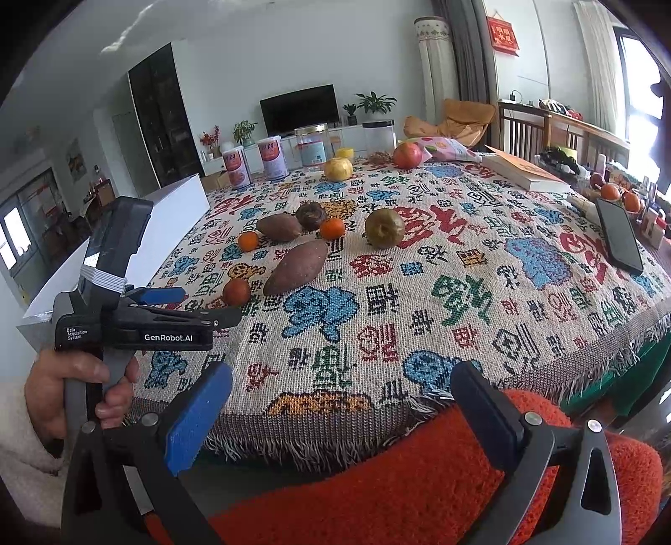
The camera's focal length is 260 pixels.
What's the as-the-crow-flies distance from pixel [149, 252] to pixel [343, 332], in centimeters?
37.2 cm.
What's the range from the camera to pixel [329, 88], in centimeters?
239.2 cm.
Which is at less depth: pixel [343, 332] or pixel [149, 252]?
Pixel [343, 332].
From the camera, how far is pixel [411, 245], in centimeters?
30.4 cm.
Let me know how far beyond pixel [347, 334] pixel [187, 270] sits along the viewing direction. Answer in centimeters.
14.7 cm.
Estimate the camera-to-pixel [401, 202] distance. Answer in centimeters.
40.3 cm.
